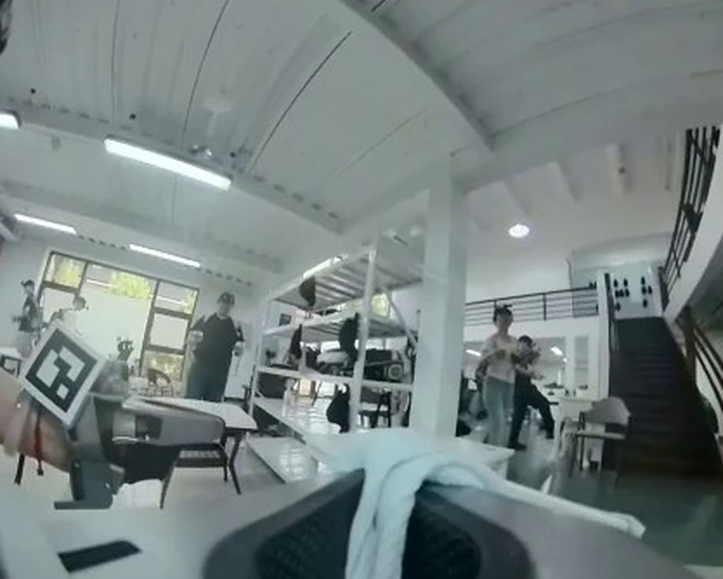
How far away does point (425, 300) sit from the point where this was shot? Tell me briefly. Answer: Along the camera's viewing axis, point (425, 300) is 1.76 meters out.
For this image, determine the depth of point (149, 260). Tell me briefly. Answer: The depth of point (149, 260) is 4.96 meters.
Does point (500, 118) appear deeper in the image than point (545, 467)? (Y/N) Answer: N.
